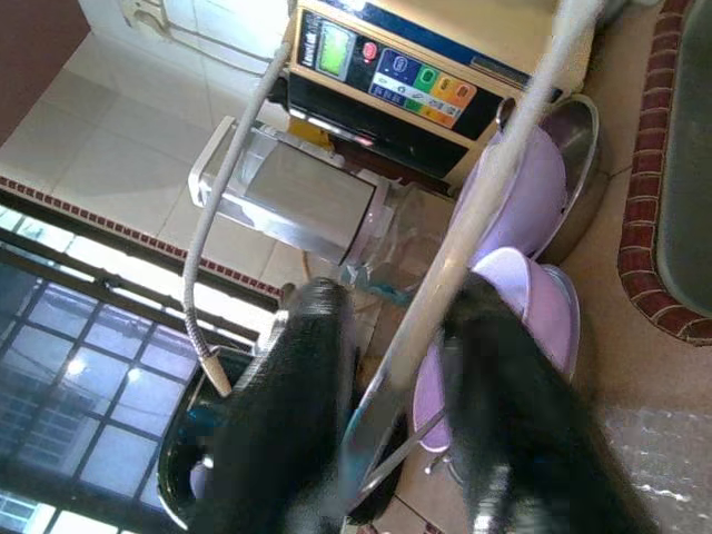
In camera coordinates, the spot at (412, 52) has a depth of 16.8 inches.
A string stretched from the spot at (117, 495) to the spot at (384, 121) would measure 41.0 inches.
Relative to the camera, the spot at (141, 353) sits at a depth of 40.5 inches.
